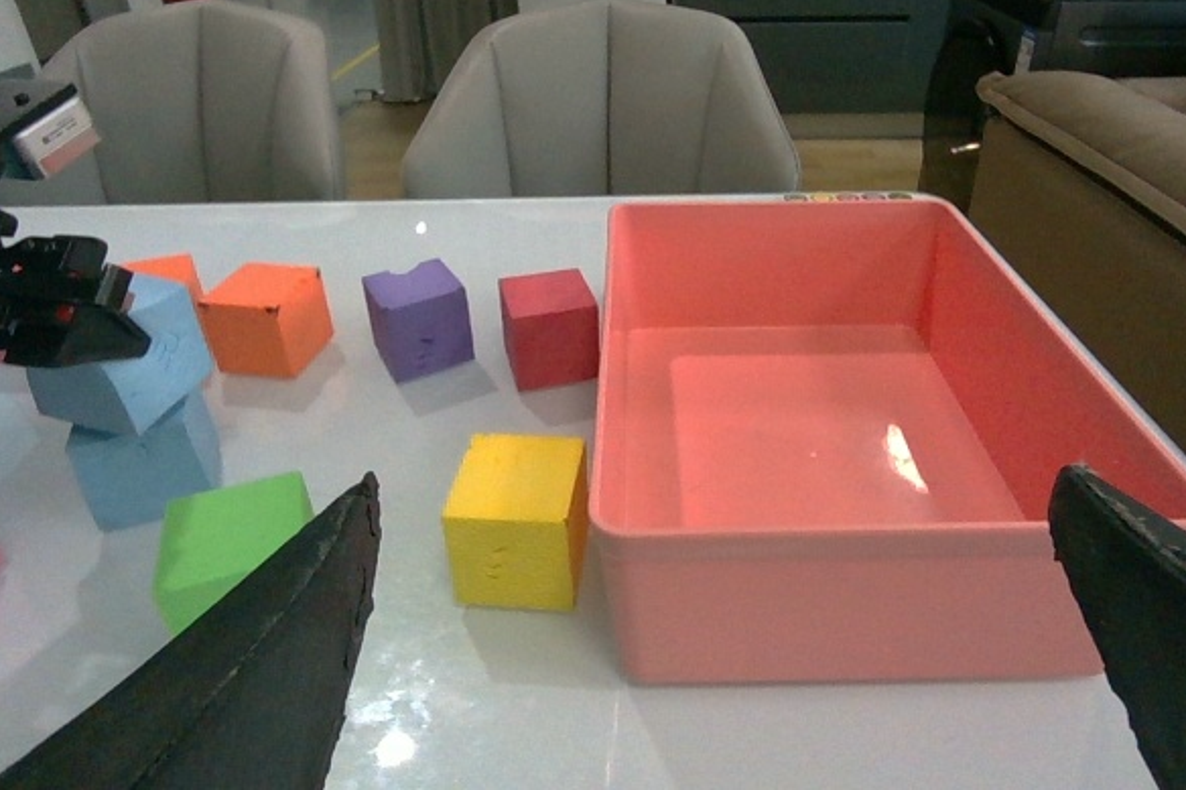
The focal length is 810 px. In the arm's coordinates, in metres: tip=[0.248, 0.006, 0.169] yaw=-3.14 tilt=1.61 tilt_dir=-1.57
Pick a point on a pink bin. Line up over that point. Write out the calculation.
Pink bin: at (819, 598)
Spot straight below the gripper: below the picture
Offset right in the picture ≈ 0.069 m
Offset up in the picture ≈ 0.161 m
Picture right, in the arm's axes = (cos(yaw), sin(yaw)) = (cos(-3.14), sin(-3.14)) = (-1.000, -0.002)
Picture up, in the arm's axes = (-sin(yaw), cos(yaw)) = (0.002, -1.000)
Move = offset right · picture right + offset up · picture up = 0.069 · (-1.000, -0.002) + 0.161 · (0.002, -1.000) = (-0.069, -0.161) m
Target = tip + move = (0.248, 0.006) + (-0.069, -0.161) = (0.179, -0.155) m
Length of the move = √((-0.069)² + (-0.161)²) = 0.175 m
Lined up already (within 0.02 m)? 0.175 ≥ 0.02, so no
